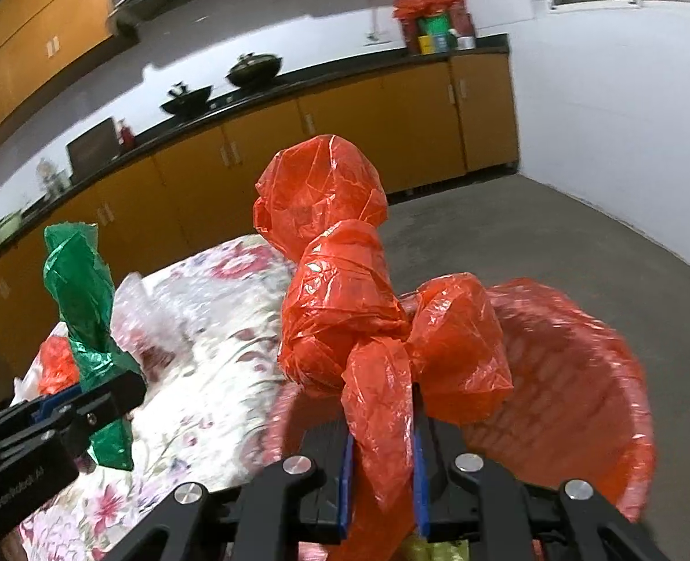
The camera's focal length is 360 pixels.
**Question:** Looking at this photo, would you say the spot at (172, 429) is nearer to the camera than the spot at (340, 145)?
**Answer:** No.

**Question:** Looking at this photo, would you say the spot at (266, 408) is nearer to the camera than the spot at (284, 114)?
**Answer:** Yes.

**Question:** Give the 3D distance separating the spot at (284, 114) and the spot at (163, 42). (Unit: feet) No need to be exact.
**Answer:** 4 ft.

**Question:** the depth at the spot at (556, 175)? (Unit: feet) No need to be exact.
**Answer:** 5 ft.

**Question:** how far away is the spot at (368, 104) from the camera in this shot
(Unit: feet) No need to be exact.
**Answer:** 5 ft.

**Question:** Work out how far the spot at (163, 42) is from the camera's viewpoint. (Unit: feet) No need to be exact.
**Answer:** 5 ft.

